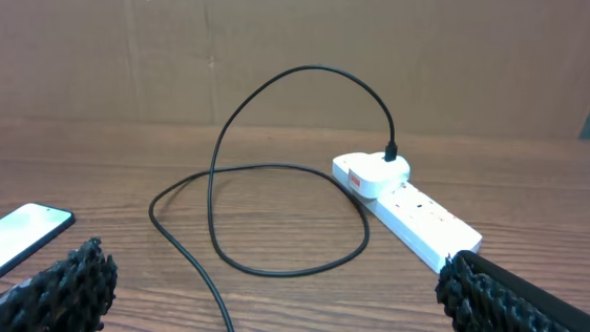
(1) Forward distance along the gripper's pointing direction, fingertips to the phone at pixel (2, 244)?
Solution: 19.7 cm
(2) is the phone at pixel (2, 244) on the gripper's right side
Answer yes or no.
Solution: No
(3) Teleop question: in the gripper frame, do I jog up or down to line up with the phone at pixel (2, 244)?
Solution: Down
